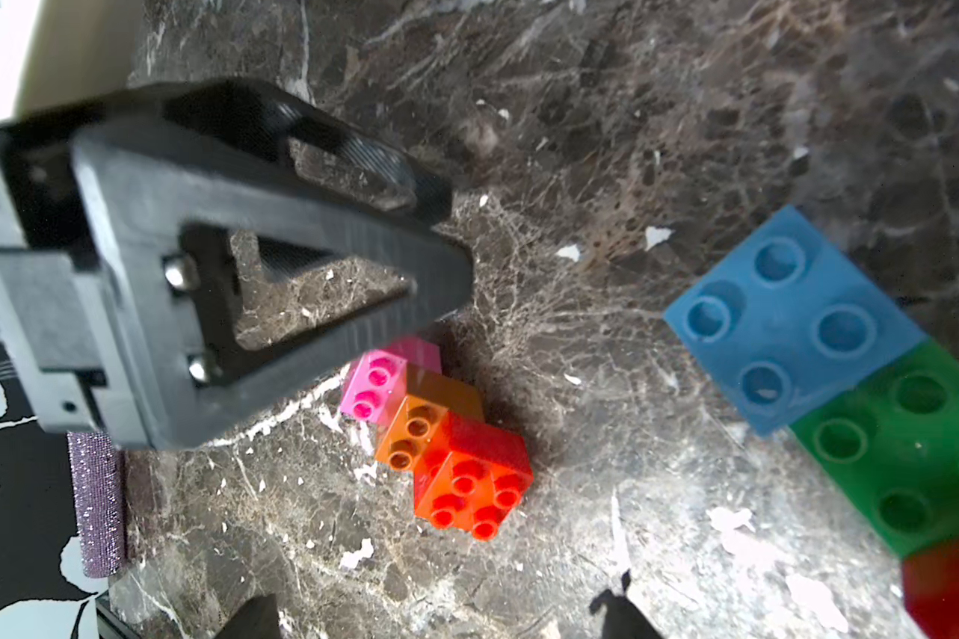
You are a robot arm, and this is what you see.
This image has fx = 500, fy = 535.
**What would it take, sideways and vertically, for the arm to point at the blue-green-red bar at (x=889, y=424)?**
9.4 cm right / 2.4 cm up

**If the end effector travels 3.6 cm straight along where it's pointed, does it stop short of the pink-orange-red stem at (x=443, y=437)? Answer yes or no.**
Yes

**If we only count the gripper's forward direction, how far is the blue-green-red bar at (x=889, y=424) from the fingertips?**
2.3 cm

**How far left or right should I steer the arm to line up with the pink-orange-red stem at (x=443, y=437)?**
0.2 cm right

